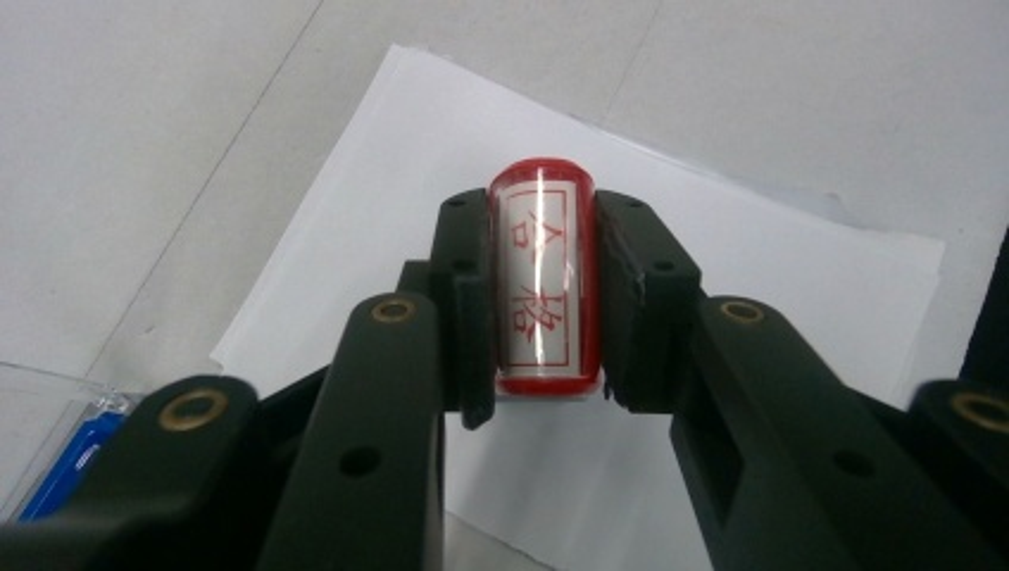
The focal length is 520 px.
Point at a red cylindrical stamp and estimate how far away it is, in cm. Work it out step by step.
Pixel: (543, 286)
Opposite edges: (539, 157), (550, 395)
Size in pixels = √((550 − 539)² + (395 − 157)²) = 238 px
Real size ≈ 4.9 cm
Depth = focal length × real size ÷ size in pixels = 520 × 4.9 ÷ 238 = 10.7 cm
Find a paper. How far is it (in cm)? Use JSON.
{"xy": [819, 284], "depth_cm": 12.9}
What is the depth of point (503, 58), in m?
0.147
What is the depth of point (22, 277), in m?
0.139
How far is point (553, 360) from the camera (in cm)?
10.1
